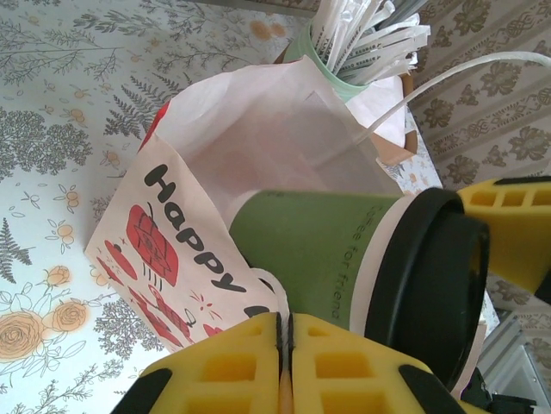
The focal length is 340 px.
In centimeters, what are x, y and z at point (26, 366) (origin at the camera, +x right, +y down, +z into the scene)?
(-22.0, 13.8, 29.0)

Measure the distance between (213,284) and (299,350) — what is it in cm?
8.1

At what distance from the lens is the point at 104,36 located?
1.359 ft

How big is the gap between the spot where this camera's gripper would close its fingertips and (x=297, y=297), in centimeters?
4.0

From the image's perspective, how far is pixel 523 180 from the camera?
150 mm

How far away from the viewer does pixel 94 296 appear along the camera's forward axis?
0.33 meters

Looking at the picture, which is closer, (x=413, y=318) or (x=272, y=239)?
(x=413, y=318)

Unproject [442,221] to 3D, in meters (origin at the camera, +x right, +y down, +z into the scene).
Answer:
(0.060, 0.005, 0.123)

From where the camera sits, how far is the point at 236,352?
71mm

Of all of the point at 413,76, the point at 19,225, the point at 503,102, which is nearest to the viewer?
the point at 19,225

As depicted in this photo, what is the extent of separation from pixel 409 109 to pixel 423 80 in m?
0.10

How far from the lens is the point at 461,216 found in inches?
5.04

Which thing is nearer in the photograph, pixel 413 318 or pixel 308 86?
pixel 413 318

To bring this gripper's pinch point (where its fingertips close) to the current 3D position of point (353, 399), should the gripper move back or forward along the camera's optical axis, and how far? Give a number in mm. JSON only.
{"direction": "back", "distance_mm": 36}

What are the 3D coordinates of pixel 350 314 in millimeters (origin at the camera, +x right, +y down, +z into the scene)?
(25, 36, 114)

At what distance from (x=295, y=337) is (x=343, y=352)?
0.01 meters

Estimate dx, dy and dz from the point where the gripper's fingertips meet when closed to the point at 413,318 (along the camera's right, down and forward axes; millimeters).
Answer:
(42, 2, 14)

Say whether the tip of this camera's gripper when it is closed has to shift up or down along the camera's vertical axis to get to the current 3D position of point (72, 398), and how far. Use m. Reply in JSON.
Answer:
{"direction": "down", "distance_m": 0.137}

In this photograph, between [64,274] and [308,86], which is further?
[64,274]

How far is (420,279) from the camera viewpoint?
10.9 cm

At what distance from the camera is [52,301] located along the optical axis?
312 mm

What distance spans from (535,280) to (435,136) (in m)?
0.71

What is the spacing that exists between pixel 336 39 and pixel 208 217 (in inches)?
12.09

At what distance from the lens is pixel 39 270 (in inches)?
12.34

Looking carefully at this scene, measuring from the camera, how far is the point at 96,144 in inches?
14.69

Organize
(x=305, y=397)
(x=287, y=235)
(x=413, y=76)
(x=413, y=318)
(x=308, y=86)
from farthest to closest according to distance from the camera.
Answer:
1. (x=413, y=76)
2. (x=308, y=86)
3. (x=287, y=235)
4. (x=413, y=318)
5. (x=305, y=397)

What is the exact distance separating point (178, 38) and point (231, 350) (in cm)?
50.1
